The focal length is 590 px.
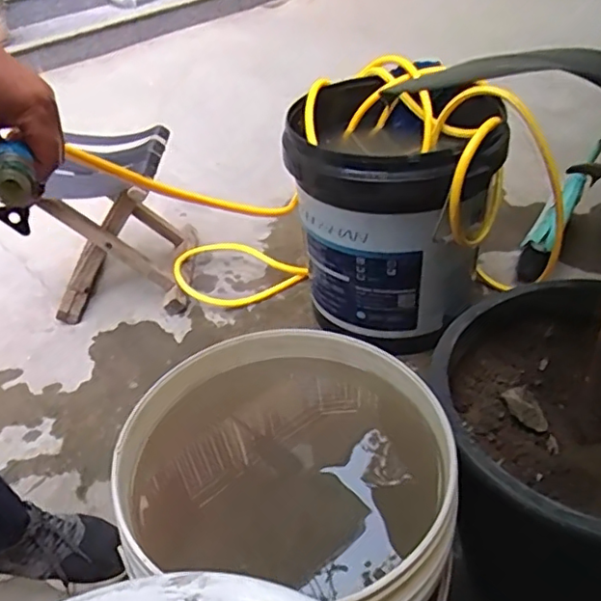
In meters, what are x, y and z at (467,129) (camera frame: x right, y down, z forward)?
(0.286, -0.292, 1.018)

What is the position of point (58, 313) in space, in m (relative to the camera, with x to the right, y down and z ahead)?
(-0.518, 0.027, 1.261)

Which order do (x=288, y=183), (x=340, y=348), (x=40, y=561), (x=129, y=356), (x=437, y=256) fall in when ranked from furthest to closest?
(x=288, y=183) → (x=129, y=356) → (x=437, y=256) → (x=40, y=561) → (x=340, y=348)

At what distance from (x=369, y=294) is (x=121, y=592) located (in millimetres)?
721

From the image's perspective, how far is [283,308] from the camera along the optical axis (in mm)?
1248

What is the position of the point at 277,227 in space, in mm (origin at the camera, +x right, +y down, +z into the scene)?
(-59, -189, 1529)

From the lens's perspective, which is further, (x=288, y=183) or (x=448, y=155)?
(x=288, y=183)

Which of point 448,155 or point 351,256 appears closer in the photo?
point 448,155

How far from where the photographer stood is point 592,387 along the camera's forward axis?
656 mm

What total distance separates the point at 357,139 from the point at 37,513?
2.738 ft

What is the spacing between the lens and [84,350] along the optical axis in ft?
3.98

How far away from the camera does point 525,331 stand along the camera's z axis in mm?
696

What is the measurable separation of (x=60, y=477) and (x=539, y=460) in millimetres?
745

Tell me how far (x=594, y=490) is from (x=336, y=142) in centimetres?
77.8

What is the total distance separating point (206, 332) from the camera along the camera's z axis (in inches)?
48.69

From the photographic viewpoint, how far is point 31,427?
1053mm

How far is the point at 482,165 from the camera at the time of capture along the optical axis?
2.822 ft

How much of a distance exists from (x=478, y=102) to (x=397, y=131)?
0.18 meters

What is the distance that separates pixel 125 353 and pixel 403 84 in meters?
0.74

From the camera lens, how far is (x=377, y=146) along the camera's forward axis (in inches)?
45.38

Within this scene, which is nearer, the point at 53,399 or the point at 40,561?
the point at 40,561

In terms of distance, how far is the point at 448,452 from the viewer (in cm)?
51.9

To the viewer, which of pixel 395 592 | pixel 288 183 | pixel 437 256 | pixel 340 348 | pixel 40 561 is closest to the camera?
pixel 395 592
